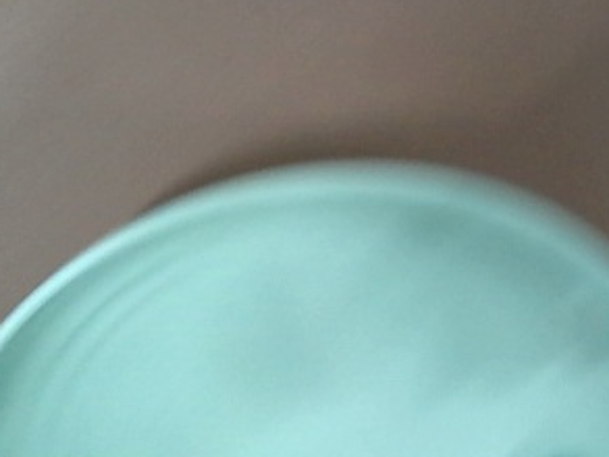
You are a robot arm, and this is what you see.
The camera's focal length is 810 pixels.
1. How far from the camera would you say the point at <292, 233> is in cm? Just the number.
19.1
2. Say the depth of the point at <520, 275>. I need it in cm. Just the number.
19.7
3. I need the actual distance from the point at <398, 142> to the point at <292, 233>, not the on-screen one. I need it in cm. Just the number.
3.4
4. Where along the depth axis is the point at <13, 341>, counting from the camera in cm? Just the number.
18.2
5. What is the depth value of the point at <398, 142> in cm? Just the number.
19.5
